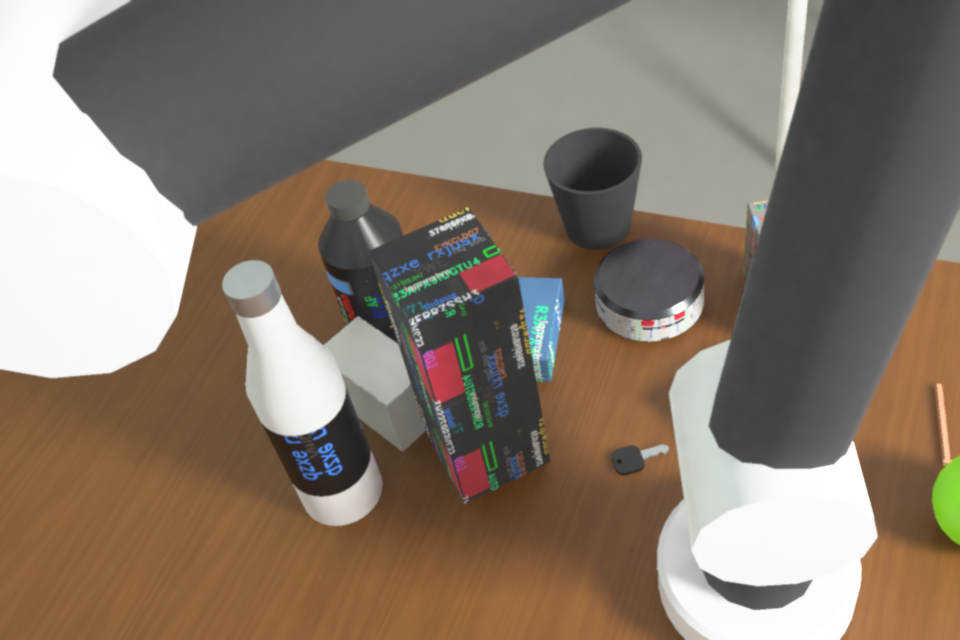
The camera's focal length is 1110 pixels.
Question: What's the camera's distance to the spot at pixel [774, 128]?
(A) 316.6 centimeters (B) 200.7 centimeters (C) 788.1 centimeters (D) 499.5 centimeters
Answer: B

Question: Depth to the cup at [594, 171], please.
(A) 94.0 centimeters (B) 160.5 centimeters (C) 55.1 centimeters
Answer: A

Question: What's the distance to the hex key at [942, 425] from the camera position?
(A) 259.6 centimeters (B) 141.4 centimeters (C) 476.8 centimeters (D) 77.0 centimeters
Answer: D

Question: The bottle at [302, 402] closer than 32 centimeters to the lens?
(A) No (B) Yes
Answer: A

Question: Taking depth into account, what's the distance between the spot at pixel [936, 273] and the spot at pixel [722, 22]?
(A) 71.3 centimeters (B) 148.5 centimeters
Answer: B

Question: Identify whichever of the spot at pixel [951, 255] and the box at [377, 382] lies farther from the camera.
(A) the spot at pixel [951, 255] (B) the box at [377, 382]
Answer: A

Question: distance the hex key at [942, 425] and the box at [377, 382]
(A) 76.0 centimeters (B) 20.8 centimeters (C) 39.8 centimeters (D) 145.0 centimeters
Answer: C

